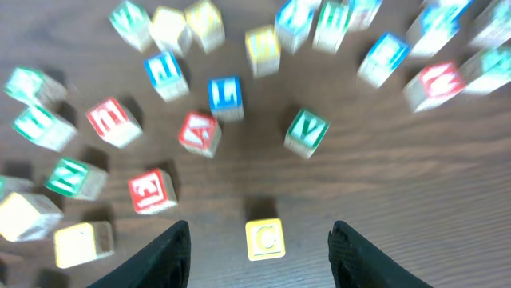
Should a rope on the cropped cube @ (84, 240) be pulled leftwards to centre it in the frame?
no
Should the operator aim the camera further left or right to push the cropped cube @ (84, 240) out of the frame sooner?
right
